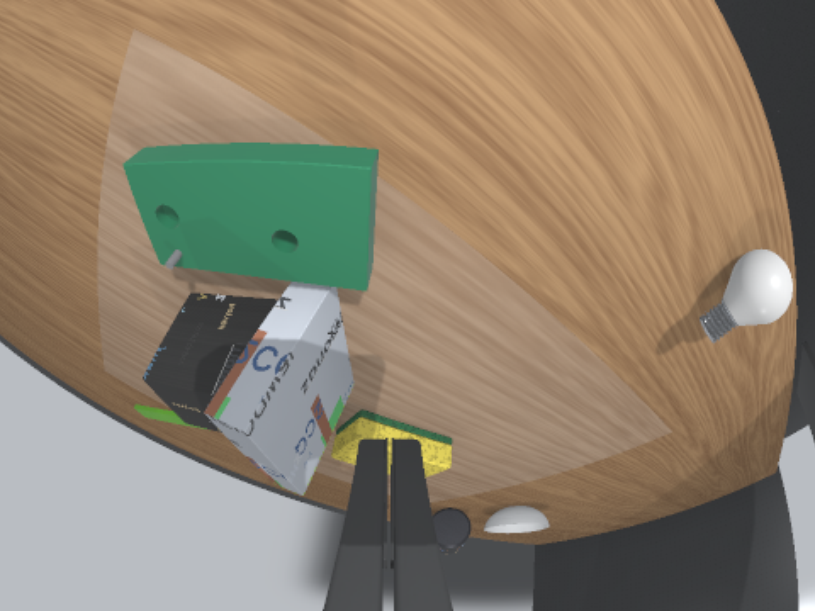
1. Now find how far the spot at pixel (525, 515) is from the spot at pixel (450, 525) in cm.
11 cm
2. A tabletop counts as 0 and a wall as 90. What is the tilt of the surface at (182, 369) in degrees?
90°
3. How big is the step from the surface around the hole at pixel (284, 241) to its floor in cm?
1 cm
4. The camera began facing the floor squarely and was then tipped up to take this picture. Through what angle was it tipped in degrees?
47°
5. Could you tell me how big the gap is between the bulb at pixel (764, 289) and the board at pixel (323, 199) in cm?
17 cm
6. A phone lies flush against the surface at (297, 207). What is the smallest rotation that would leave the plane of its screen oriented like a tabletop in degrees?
0°
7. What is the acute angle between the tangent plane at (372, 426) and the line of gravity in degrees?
2°
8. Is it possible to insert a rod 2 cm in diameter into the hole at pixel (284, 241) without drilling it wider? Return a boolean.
false
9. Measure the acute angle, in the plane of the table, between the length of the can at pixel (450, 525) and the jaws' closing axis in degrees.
82°
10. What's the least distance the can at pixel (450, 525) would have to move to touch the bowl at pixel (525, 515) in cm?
2 cm
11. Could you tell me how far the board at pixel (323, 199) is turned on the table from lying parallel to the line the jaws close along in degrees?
4°
